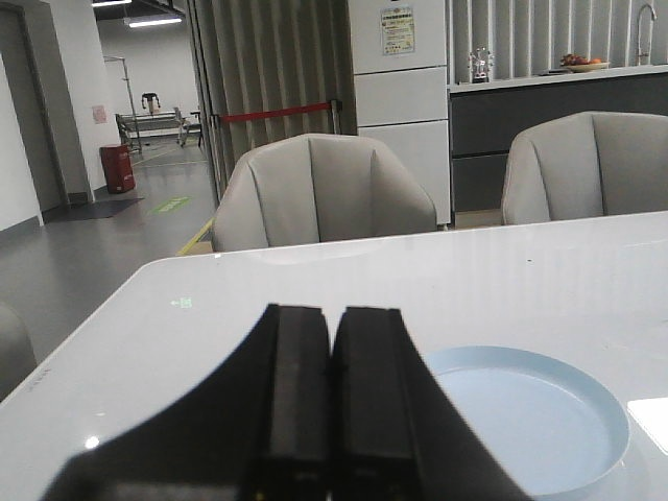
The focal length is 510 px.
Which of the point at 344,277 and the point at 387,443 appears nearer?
the point at 387,443

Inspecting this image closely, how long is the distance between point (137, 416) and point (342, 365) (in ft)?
1.44

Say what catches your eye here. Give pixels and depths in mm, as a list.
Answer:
- plate (543, 419): 411 mm

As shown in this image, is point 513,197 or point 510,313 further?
point 513,197

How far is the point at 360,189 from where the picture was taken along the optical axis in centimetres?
118.4

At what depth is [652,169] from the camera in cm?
105.6

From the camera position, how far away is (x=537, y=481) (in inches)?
13.81

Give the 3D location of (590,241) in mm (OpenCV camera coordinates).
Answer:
(395, 22, 798)

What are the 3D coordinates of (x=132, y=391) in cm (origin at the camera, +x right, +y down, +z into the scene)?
(-19.9, 16.2, 50.7)

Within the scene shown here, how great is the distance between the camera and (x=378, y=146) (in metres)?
1.21

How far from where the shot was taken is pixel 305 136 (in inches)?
49.07

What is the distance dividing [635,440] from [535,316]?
0.683 ft

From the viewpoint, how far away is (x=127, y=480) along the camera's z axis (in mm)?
62

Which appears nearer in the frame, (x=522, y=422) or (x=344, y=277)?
(x=522, y=422)

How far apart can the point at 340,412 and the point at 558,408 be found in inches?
15.89

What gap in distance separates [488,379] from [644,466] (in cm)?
14.0

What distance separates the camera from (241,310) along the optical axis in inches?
26.34

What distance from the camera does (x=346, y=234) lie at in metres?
1.20
